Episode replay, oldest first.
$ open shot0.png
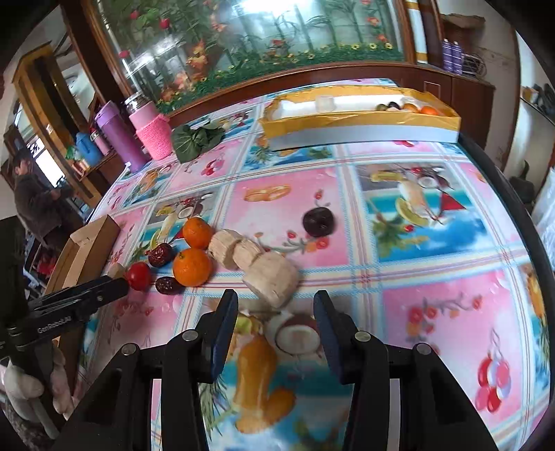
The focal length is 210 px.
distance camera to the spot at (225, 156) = 32.5cm
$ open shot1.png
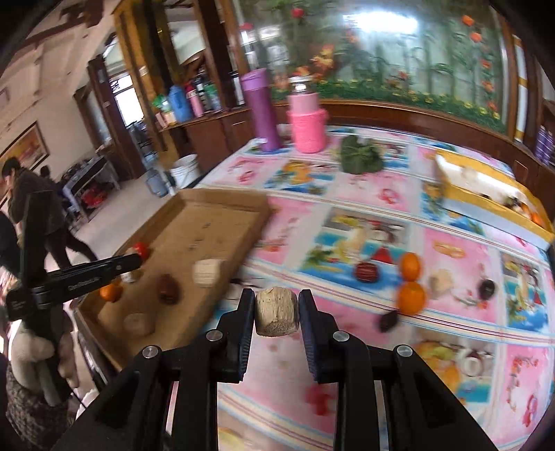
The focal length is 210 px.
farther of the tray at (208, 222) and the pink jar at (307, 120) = The pink jar
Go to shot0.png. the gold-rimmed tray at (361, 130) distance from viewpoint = 23.3cm
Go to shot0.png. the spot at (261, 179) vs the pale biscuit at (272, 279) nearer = The pale biscuit at (272, 279)
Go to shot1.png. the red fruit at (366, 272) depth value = 21.0cm
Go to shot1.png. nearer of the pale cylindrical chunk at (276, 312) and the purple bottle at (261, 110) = The pale cylindrical chunk
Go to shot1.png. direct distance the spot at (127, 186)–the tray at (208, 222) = 358.2cm
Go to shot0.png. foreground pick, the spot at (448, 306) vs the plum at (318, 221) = The spot at (448, 306)
